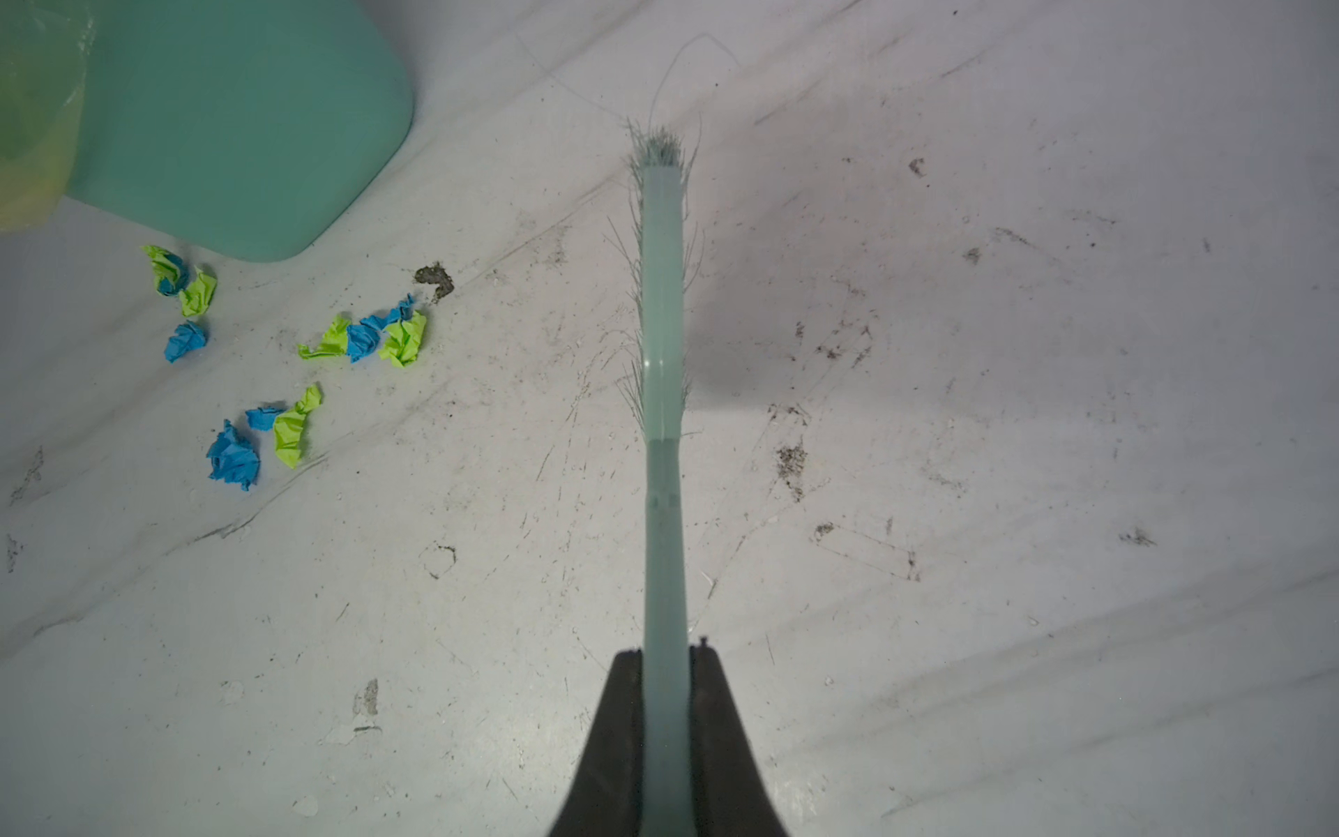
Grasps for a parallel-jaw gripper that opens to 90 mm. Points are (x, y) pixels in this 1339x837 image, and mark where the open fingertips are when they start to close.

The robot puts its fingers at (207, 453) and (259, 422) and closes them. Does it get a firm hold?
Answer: Yes

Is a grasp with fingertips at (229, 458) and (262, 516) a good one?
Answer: No

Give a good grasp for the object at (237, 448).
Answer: [[208, 504], [262, 403]]

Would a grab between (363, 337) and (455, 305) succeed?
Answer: No

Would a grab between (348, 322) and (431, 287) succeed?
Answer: No

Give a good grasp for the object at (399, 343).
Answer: [[370, 379], [458, 313]]

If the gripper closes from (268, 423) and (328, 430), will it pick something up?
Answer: Yes

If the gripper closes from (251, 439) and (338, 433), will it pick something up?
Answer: No

